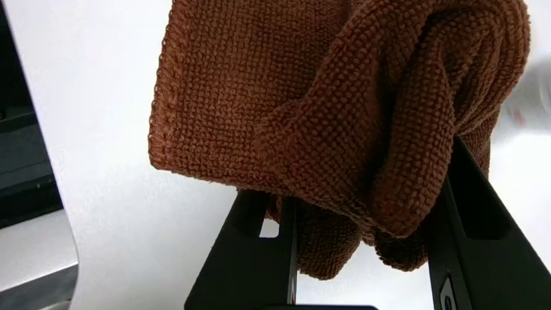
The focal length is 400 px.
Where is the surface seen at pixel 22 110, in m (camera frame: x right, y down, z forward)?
(-0.224, -0.041, 0.378)

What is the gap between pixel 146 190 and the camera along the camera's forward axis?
280 mm

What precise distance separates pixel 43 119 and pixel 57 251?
159 mm

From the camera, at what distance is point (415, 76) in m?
0.083

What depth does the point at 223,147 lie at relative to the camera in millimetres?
90

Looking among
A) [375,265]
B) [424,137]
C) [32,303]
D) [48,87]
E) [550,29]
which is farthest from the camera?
[32,303]

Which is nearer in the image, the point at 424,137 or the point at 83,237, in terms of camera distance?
the point at 424,137

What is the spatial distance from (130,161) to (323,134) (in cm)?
22.3

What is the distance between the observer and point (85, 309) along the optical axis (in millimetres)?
267

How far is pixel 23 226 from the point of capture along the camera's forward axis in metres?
0.375

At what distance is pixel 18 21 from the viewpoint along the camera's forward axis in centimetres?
26.9

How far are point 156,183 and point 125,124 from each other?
0.045 m

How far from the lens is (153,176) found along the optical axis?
0.921 ft

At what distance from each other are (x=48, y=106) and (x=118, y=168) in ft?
0.191

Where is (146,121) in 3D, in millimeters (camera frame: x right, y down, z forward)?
(-87, -24, 281)

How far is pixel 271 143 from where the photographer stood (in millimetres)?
87

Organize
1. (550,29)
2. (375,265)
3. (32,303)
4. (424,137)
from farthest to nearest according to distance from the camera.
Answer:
(32,303), (550,29), (375,265), (424,137)

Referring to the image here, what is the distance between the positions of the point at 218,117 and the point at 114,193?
210mm

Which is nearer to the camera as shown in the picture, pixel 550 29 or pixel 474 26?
pixel 474 26

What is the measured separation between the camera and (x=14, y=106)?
0.371 metres

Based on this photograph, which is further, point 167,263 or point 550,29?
point 550,29

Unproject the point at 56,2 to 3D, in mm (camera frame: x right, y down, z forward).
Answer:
(-144, -102, 274)

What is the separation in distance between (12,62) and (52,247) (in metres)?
0.162
